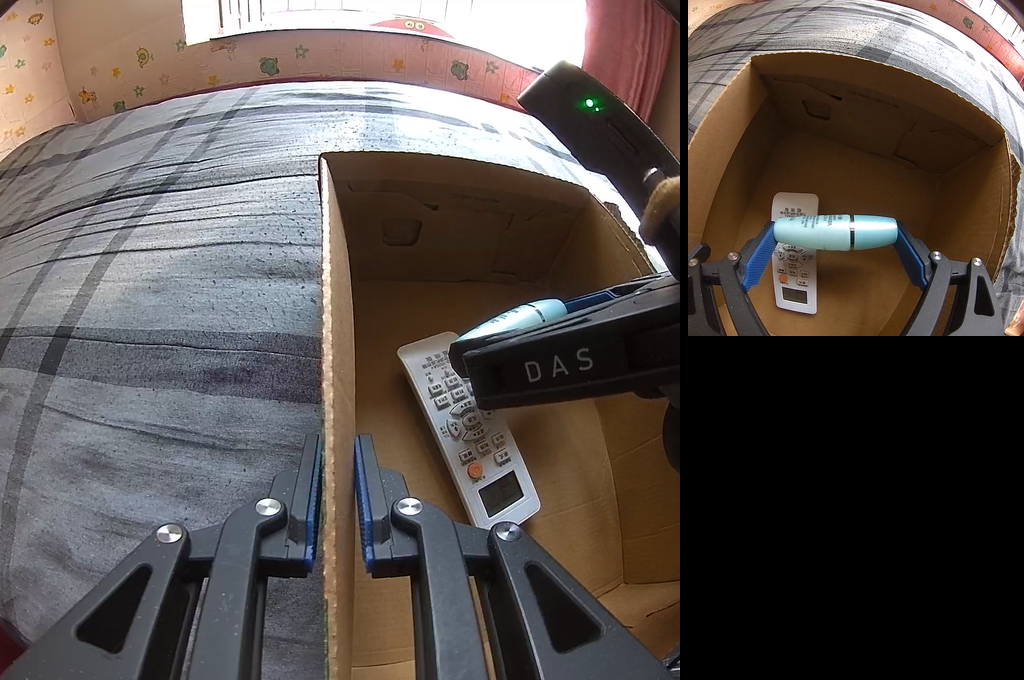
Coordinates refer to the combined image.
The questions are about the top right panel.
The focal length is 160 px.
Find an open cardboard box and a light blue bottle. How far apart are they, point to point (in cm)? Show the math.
Open cardboard box: at (717, 165), depth ≈ 10.1 cm
Light blue bottle: at (836, 233), depth ≈ 9.8 cm
Gap in the image plane ≈ 10.5 cm
Depth gap = 10.1 - 9.8 = 0.3 cm
Distance = √(gap in the image plane² + depth gap²) = √(10.5² + 0.3²) = 10.5 cm
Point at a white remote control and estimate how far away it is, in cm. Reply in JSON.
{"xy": [796, 284], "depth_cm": 13.3}
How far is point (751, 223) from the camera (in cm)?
16.4
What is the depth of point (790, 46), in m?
0.252
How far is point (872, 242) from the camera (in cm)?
9.7
